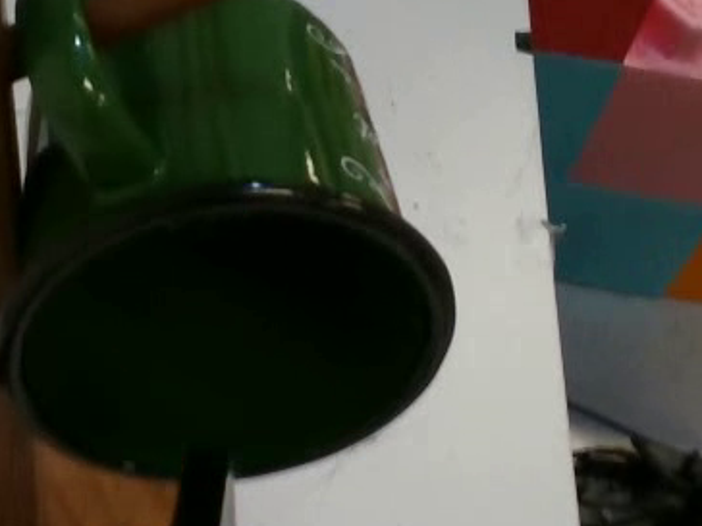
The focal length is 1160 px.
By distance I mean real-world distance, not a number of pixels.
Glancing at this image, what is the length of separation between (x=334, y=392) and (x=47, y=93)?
9.4 centimetres

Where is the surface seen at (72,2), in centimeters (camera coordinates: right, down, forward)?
(-4.6, -4.3, 19.1)

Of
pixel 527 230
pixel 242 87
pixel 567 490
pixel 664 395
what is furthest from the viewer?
pixel 664 395

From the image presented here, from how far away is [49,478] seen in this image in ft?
1.405

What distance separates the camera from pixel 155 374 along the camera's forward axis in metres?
0.254

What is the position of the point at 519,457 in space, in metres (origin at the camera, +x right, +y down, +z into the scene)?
(0.068, 0.079, 0.477)

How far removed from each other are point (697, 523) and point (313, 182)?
709mm

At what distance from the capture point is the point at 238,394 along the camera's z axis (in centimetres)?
25.5

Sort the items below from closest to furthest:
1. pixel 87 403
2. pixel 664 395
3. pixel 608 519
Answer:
1. pixel 87 403
2. pixel 608 519
3. pixel 664 395

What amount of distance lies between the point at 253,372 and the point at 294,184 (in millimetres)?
73

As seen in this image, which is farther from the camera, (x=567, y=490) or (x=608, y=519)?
(x=608, y=519)

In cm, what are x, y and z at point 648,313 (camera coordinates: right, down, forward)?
(30.0, 5.1, 120.6)

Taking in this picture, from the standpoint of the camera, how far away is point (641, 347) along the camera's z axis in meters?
1.181

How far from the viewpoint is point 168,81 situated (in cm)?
21.3

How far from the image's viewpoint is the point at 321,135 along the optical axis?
0.211 meters

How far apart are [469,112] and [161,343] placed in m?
0.349

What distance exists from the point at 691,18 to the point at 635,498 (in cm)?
37.7

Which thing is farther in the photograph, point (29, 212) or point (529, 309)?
point (529, 309)

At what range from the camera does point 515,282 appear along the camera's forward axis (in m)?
0.526

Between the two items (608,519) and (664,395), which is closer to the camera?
(608,519)

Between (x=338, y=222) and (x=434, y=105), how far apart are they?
0.386 m

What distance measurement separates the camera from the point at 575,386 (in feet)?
3.758

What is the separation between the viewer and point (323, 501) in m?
0.452
